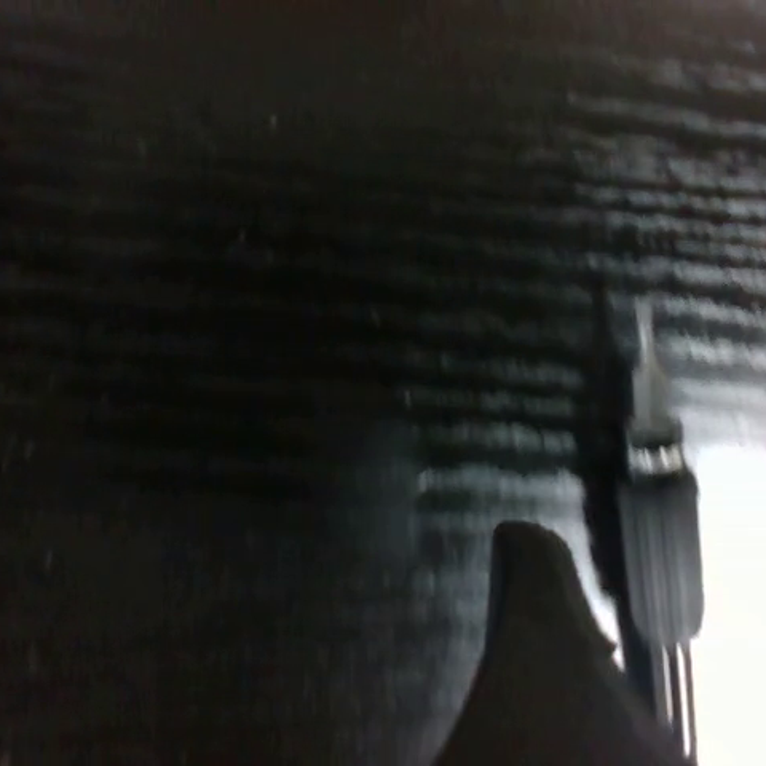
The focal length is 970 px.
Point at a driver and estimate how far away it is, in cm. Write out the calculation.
Position in the image: (658, 513)
Opposite edges: (619, 529), (697, 524)
Size in the image = sqrt((697 - 619)^2 + (529 - 524)^2) = 78 px
True size: about 1.0 cm
Distance from the camera = focal length * true size / size in the image = 970 * 1.0 / 78 = 12.4 cm
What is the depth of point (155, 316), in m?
0.124
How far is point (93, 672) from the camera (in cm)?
12.9
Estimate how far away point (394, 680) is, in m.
0.138
